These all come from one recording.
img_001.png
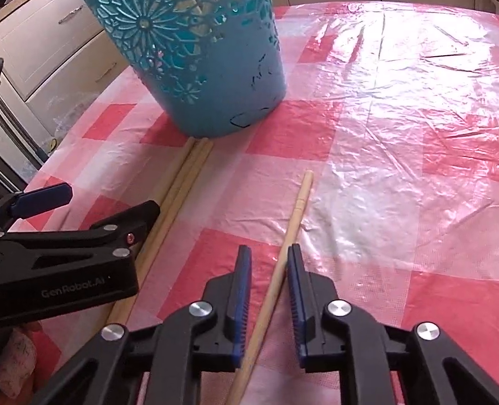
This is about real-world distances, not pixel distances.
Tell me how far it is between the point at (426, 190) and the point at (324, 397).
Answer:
~10.9 cm
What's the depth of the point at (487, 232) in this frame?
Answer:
About 9.9 cm.
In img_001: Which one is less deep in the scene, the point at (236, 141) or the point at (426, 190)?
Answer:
The point at (426, 190) is closer to the camera.
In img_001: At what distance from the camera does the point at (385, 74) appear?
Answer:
Close to 18.7 cm.
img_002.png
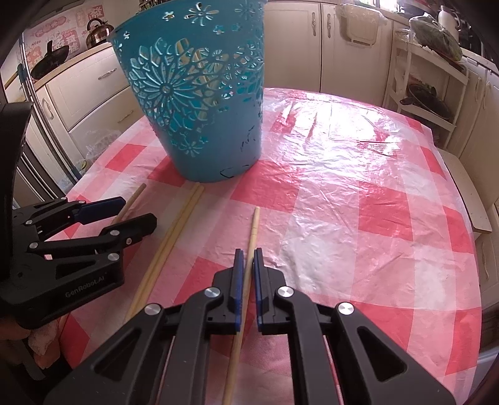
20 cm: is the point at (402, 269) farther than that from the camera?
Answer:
nope
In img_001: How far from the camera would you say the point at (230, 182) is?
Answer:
That's 17.4 cm.
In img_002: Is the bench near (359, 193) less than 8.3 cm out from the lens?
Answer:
nope
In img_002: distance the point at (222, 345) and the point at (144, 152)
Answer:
Close to 24.8 cm.
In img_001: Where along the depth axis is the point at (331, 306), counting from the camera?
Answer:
The depth is 7.9 cm.
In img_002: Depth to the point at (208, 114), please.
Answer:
Estimated at 12.1 cm.
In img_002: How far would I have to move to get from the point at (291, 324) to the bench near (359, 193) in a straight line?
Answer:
They're about 13.6 cm apart.
